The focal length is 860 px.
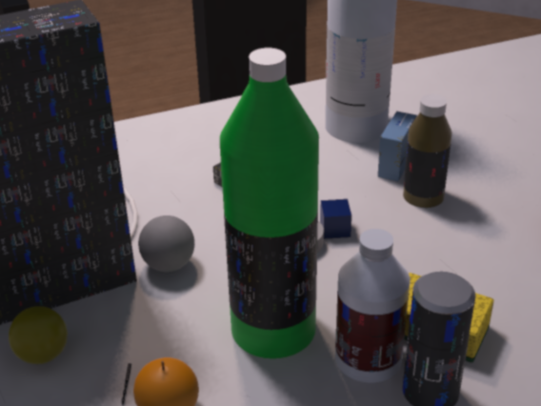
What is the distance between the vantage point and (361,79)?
3.669 ft

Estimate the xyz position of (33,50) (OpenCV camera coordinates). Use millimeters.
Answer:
(-209, -134, 757)

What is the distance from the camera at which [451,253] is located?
0.985 m

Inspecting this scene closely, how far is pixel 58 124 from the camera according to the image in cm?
80.6

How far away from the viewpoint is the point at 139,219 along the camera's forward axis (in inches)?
41.17

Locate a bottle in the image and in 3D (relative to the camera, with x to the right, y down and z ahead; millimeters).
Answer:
(270, 213), at (0, 9, 750)

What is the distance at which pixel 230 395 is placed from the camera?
0.821m

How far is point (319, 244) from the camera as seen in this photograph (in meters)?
0.985

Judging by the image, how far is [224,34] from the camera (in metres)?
2.175

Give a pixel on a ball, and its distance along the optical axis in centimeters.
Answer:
[166, 243], 92.6 centimeters

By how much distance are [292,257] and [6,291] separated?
31.1 cm

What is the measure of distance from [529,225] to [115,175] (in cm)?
49.2

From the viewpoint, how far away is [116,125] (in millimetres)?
1226

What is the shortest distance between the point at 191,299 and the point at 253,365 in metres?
0.118

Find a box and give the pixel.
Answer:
(4,160)

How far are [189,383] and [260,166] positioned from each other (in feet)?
0.691

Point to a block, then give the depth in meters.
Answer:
(335, 218), 0.993 meters

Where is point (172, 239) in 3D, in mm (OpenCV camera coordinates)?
(-106, 40, 928)
